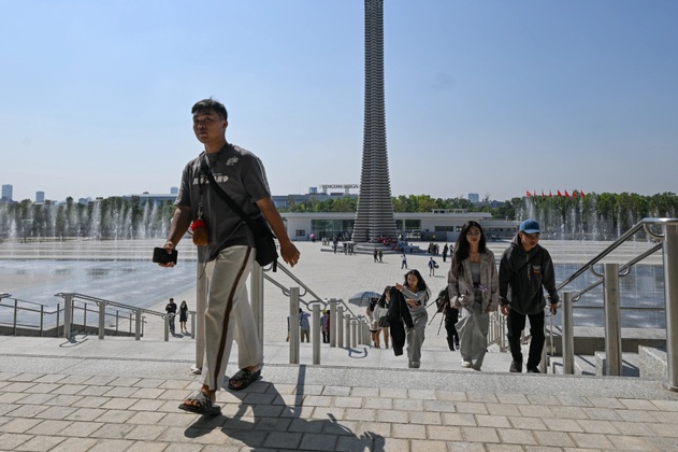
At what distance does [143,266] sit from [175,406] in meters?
30.9

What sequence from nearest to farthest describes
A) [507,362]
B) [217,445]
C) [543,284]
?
[217,445] < [543,284] < [507,362]

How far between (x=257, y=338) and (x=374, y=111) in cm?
5616

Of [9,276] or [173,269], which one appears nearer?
[9,276]

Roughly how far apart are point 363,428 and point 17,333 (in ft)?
35.0

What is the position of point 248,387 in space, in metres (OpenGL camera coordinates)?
(-0.65, -1.16, -3.30)

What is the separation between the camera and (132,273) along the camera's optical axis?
86.3 feet

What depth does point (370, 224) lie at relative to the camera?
5891 cm

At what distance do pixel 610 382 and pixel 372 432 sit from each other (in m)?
1.90

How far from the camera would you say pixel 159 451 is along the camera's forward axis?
2.35 m

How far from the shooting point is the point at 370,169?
59.0 metres

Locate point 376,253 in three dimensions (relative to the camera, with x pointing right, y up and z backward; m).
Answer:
(3.18, -2.30, -38.65)

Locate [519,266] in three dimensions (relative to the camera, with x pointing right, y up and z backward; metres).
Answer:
(1.83, -0.41, -4.64)

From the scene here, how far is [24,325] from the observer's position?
35.7 feet

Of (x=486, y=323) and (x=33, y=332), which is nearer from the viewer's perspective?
(x=486, y=323)

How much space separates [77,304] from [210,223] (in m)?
14.2

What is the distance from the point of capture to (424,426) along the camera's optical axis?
8.62 ft

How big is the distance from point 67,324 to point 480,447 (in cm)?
672

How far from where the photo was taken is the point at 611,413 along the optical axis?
2775 millimetres

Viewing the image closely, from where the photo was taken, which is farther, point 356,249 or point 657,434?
point 356,249

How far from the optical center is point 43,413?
2.83 m

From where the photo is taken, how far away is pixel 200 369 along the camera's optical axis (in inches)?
141

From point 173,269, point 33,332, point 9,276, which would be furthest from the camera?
point 173,269
